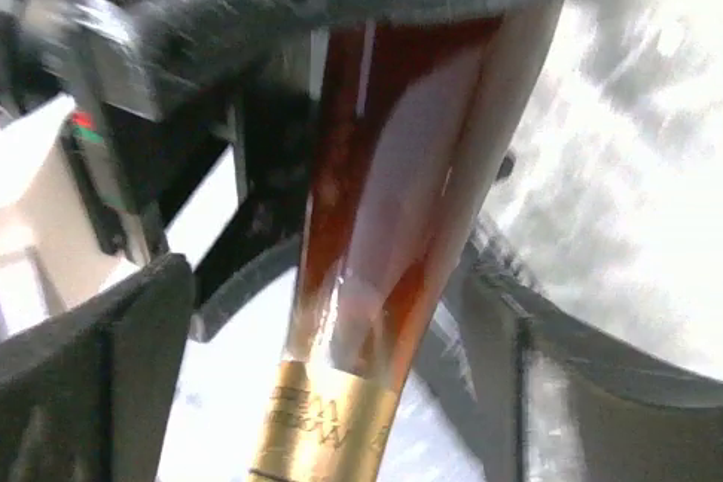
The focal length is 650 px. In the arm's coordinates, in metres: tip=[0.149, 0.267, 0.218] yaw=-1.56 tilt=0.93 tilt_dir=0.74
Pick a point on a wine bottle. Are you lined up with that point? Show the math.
Wine bottle: at (426, 85)
Spot straight below the gripper: (373, 251)
Offset right in the image ≈ 0.001 m
Offset up in the image ≈ 0.040 m
Image right, in the arm's axes = (cos(yaw), sin(yaw)) = (cos(-1.56), sin(-1.56)) = (0.011, -1.000)
Image up, in the arm's axes = (-sin(yaw), cos(yaw)) = (1.000, 0.011)
Move = offset right × image right + offset up × image up = 0.001 × (0.011, -1.000) + 0.040 × (1.000, 0.011) = (0.040, -0.001) m
Goal = tip + move = (0.149, 0.267) + (0.040, -0.001) = (0.189, 0.266) m
Length of the move = √(0.040² + (-0.001)²) = 0.040 m
Lined up (within 0.02 m)? 0.040 ≥ 0.02, so no
